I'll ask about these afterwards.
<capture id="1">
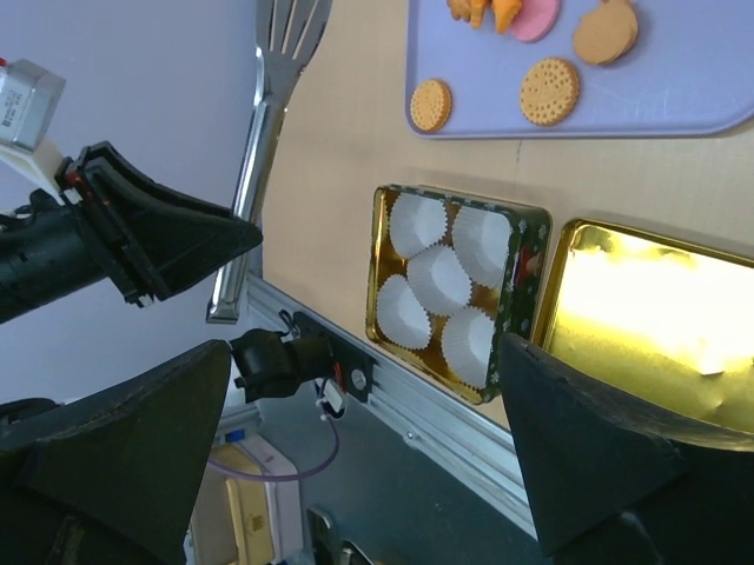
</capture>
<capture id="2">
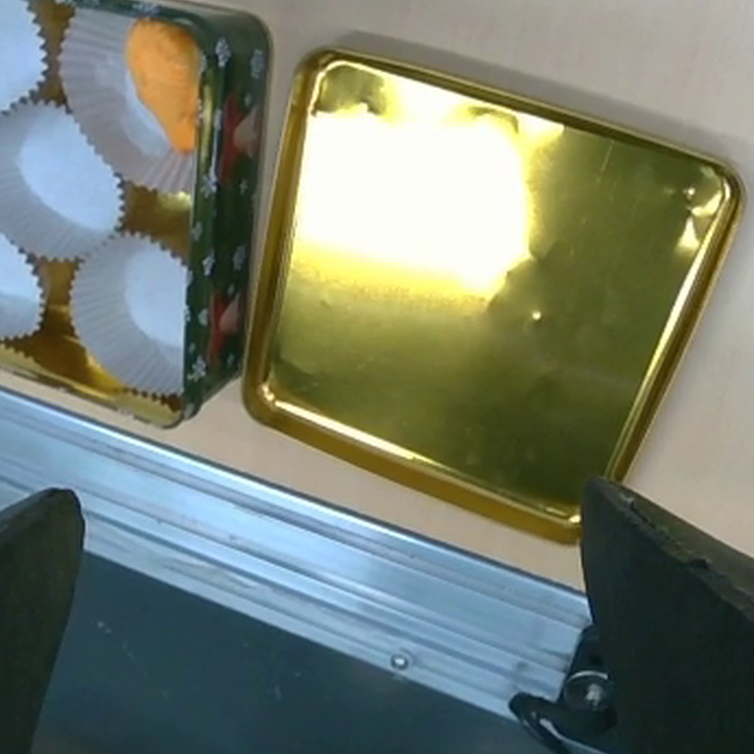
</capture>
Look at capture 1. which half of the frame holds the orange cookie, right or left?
right
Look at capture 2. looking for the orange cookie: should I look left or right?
left
